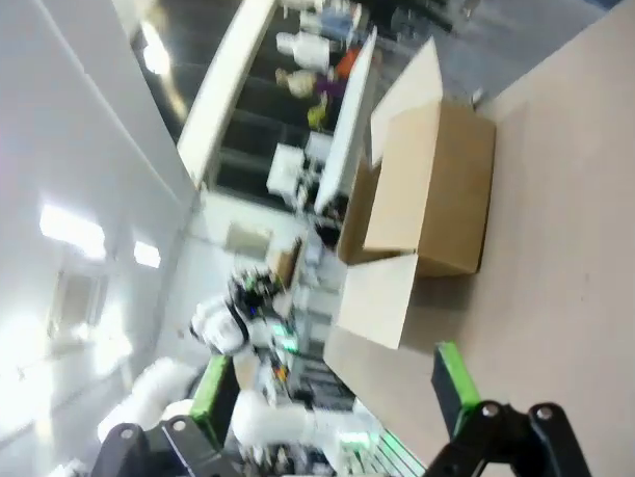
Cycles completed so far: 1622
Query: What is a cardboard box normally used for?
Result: It's used for packing, storing or shipping things.
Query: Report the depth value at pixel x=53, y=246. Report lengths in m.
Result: 2.25 metres
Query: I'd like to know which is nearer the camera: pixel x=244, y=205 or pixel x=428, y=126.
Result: Pixel x=428, y=126
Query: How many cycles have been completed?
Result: 1622 cycles
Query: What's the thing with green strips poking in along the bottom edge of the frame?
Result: It's the robot's own gripper, with two dark fingers.
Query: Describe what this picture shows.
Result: A tilted wrist-camera view of an open cardboard box on a tan tabletop, with gripper fingers in front and a blurry indoor workspace with white robot arms behind.
